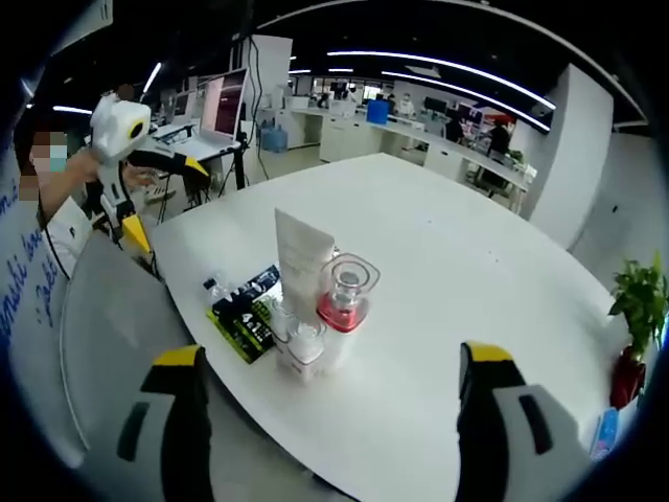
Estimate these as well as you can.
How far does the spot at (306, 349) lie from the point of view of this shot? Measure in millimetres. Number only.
172
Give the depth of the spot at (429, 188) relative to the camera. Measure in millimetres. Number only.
776
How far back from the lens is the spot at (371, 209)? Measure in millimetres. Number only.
575
